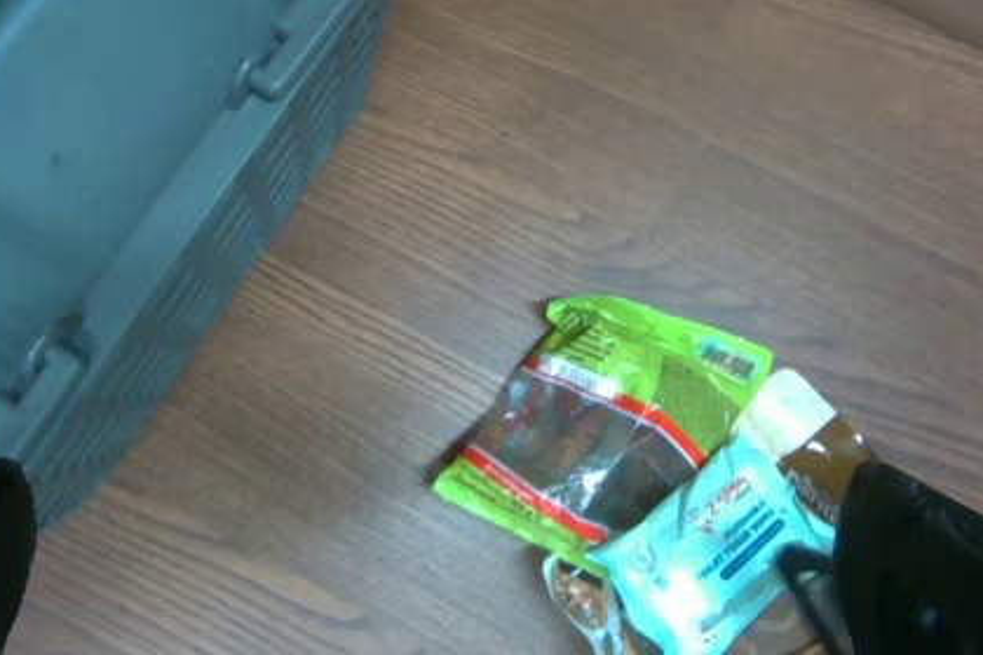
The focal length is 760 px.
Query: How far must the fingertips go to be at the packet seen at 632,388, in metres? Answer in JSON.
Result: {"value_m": 0.366}
